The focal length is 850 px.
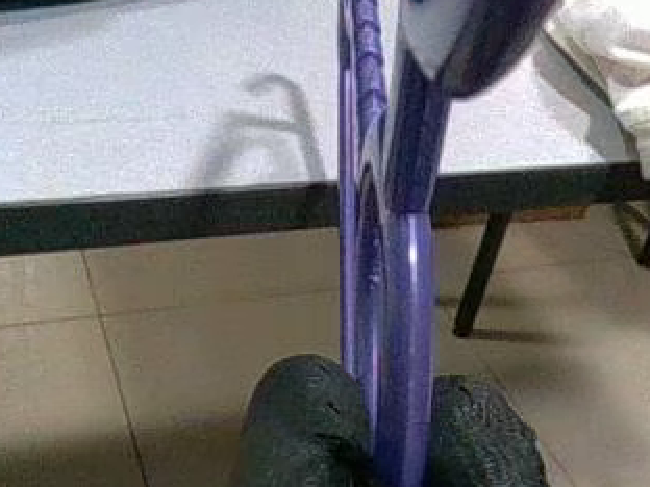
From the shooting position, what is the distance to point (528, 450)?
0.074 meters

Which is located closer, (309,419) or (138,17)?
(309,419)

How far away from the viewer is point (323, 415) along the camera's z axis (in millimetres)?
72

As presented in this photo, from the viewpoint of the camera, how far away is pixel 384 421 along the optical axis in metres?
0.071

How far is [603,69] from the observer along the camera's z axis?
312mm

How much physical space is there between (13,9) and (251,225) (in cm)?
13.3

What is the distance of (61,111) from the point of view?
24.9 cm

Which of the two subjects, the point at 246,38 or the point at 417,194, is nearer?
the point at 417,194

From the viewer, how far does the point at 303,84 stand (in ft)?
0.944

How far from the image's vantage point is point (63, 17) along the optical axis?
30.2 centimetres

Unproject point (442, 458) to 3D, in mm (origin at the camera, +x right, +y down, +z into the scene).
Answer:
(10, 19, 72)

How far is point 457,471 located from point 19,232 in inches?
6.69

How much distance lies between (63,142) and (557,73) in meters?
0.191

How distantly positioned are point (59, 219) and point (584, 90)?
0.202 metres

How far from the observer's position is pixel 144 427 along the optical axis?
104.1 centimetres

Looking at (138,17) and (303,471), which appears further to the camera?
(138,17)

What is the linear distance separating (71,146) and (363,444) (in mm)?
185

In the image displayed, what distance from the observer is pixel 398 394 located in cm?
7.1

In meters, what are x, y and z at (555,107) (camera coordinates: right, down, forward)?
(0.081, -0.048, 0.307)

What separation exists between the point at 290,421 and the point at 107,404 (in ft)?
3.430

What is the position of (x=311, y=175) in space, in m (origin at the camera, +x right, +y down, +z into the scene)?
(-0.004, -0.019, 0.241)
